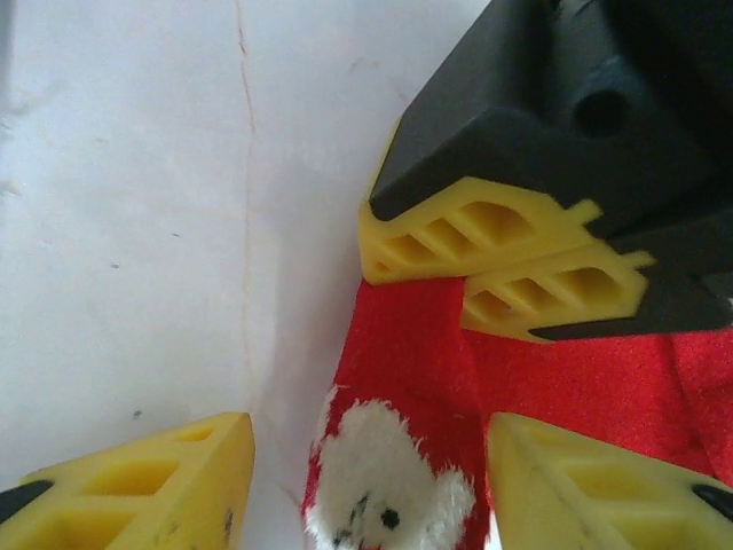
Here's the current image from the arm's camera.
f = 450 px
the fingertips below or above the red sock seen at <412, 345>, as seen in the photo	below
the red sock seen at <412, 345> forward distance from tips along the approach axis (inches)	0.5
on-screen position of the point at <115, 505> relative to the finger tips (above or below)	below
